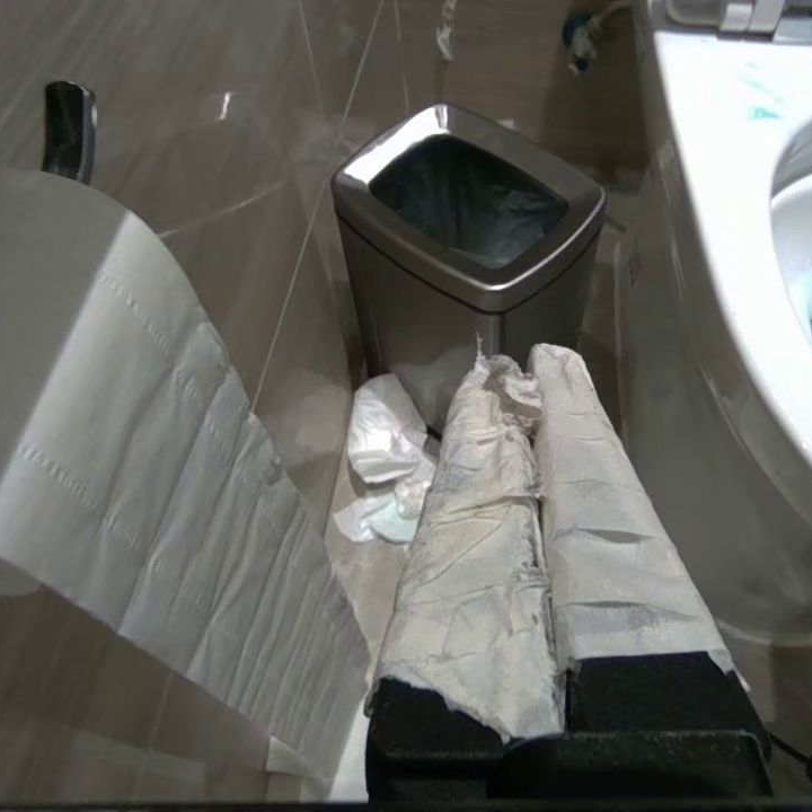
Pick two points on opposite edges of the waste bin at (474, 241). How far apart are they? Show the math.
Real size ≈ 27.4 cm
Edges: (358, 316), (582, 173)
Apparent size = √((582 − 358)² + (316 − 173)²) = 266 px
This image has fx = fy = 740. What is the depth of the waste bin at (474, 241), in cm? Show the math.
Distance from the camera = focal length × real size / apparent size = 740 × 27.4 / 266 = 76.2 cm
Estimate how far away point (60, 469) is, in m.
0.188
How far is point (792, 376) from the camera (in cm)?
41.4
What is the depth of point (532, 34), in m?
0.993
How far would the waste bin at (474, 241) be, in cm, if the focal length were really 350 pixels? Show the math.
Distance from the camera = focal length × real size / apparent size = 350 × 27.4 / 266 = 36.1 cm
